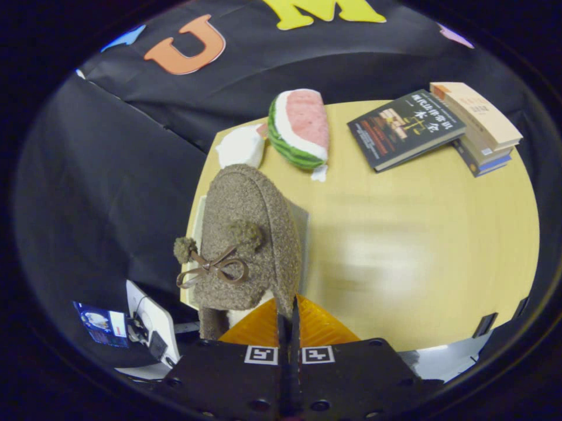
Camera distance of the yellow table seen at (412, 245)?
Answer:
About 31.3 cm.
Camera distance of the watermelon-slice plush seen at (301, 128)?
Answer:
About 39.5 cm.
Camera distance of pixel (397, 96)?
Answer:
About 48.2 cm.
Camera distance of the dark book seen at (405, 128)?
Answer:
About 31.9 cm.
